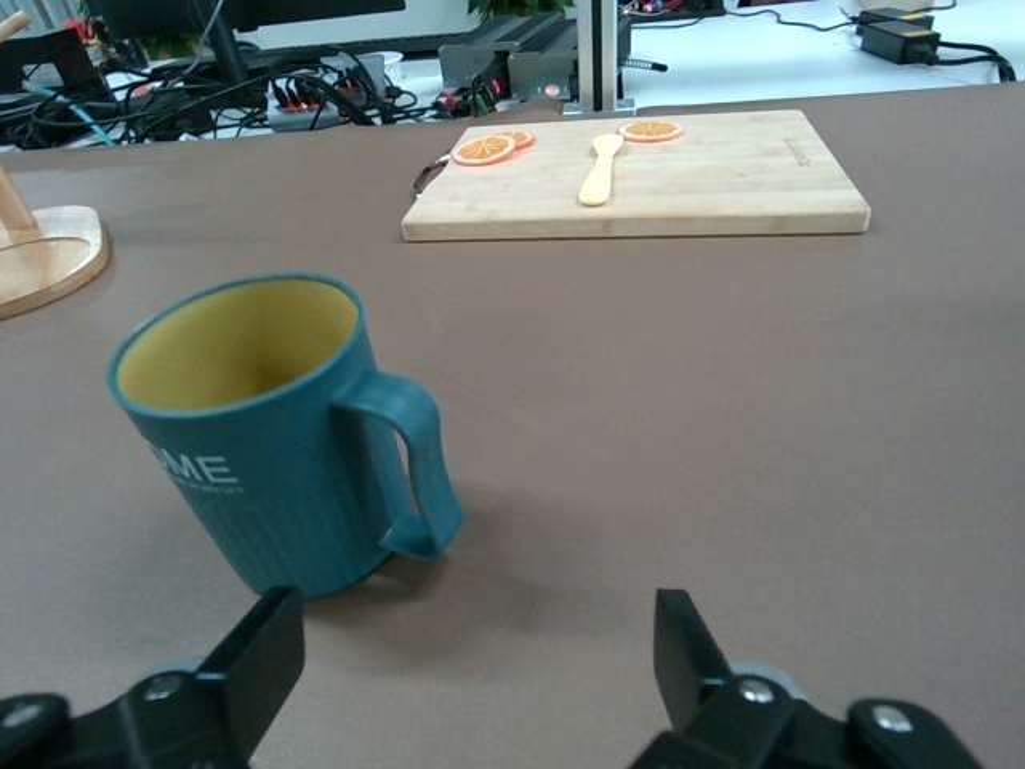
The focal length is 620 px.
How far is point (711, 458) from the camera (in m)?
0.272
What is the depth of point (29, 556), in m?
0.266
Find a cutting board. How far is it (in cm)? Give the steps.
Position in the image: (742, 172)
Endpoints: (437, 179), (843, 171)
Apparent size = √((843 - 437)² + (179 - 171)²) = 406 px
True size ≈ 32.3 cm
Distance = focal length × true size / apparent size = 620 × 32.3 / 406 = 49.3 cm
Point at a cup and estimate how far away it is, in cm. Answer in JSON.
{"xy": [317, 511], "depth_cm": 20.8}
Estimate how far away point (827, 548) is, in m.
0.231
